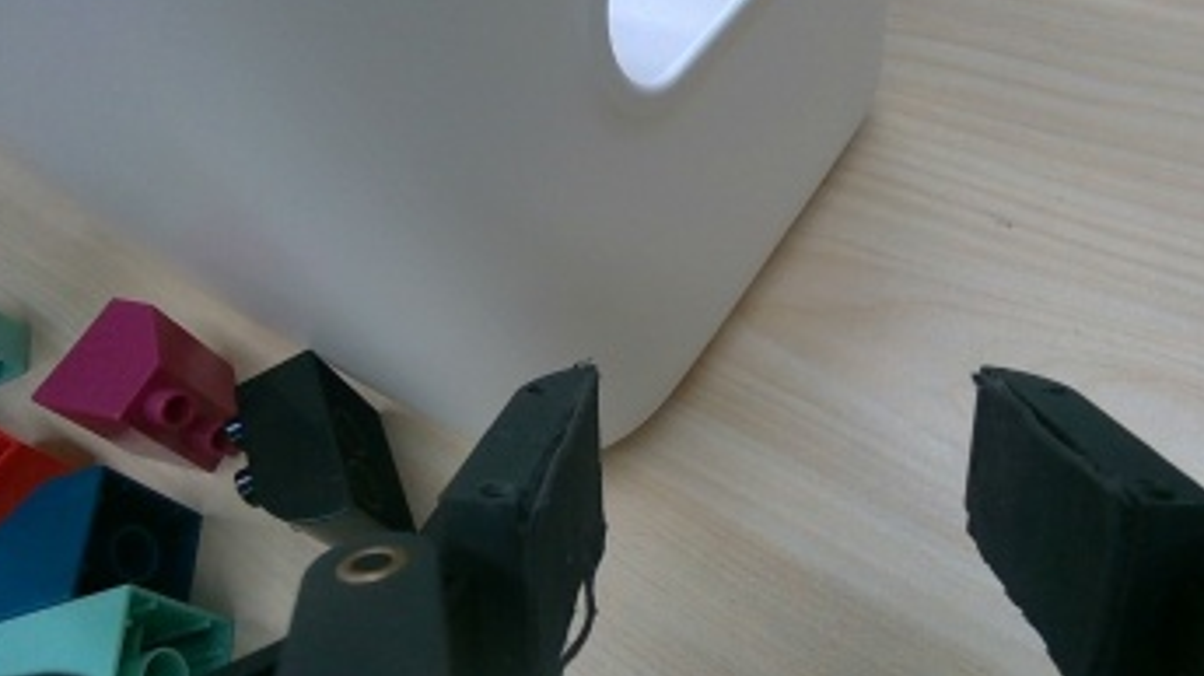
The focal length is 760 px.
Input: For a two-finger grasp, how wide is the black brick @ <309, 443>?
Output: 0.034m.
Input: The magenta brick @ <134, 380> is how far from the camera?
Output: 0.181m.
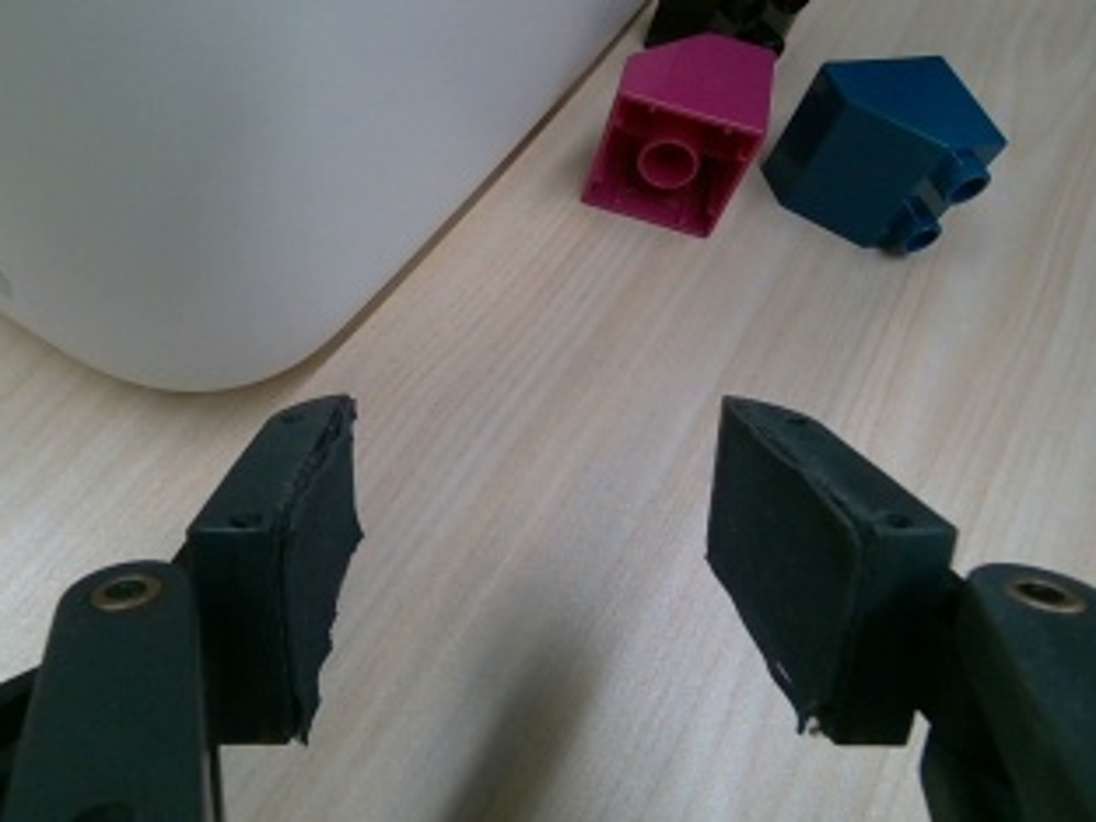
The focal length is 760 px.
Input: For a two-finger grasp, how wide is the blue brick @ <887, 145>?
Output: 0.043m.
Input: The blue brick @ <887, 145> is how far from the camera?
Output: 0.166m.
